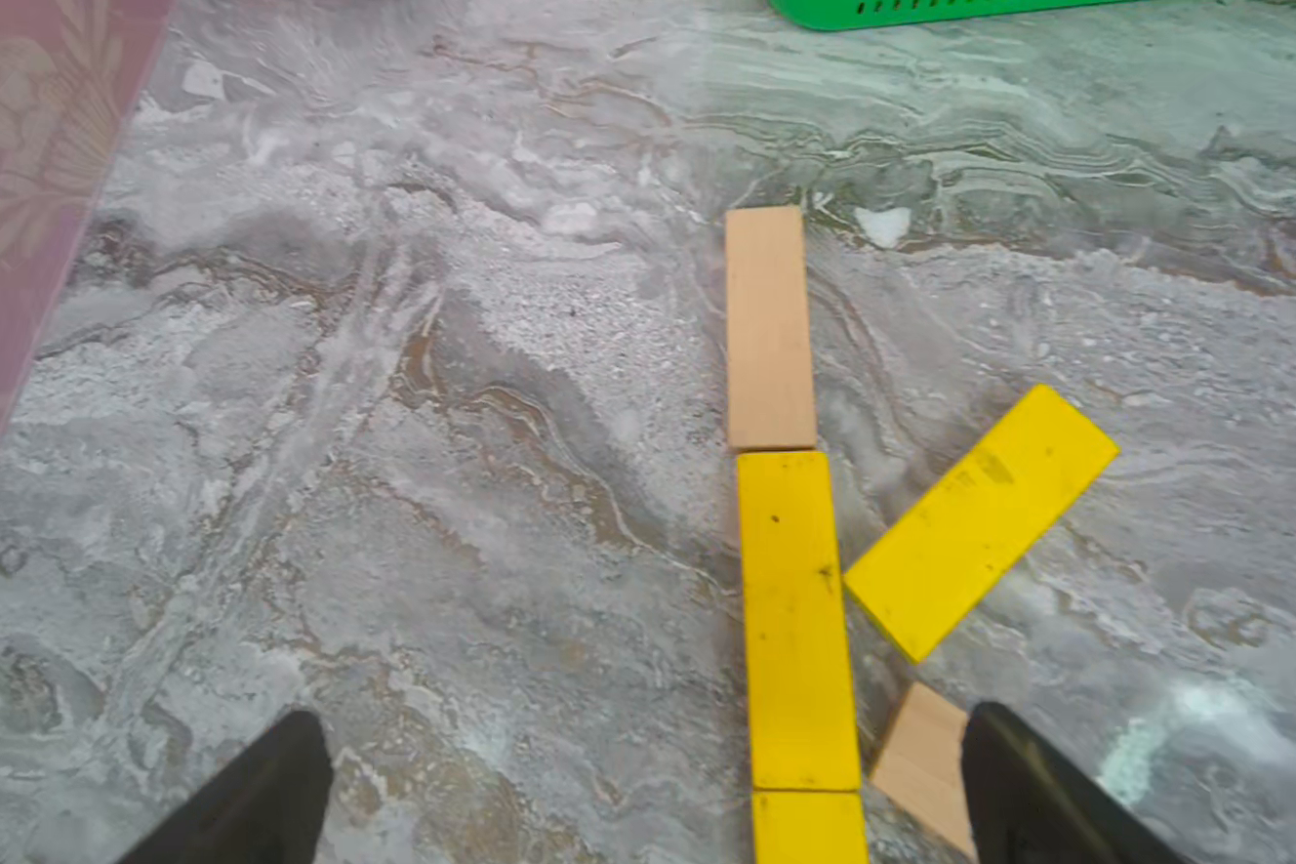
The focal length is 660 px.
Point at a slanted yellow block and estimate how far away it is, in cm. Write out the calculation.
Location: (1028, 470)
Edges: (877, 623), (1083, 416)
Span in the image = sqrt((1083 - 877)^2 + (623 - 416)^2) = 292 px
Physical span: about 9.0 cm
Distance from the camera = focal length * physical span / span in the image = 660 * 9.0 / 292 = 20.3 cm
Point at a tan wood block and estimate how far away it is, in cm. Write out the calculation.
Location: (767, 295)
Edges: (760, 208), (772, 450)
Span in the image = sqrt((772 - 760)^2 + (450 - 208)^2) = 242 px
Physical span: about 8.9 cm
Distance from the camera = focal length * physical span / span in the image = 660 * 8.9 / 242 = 24.3 cm
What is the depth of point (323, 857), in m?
0.206
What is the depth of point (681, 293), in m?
0.261
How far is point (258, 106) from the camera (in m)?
0.339
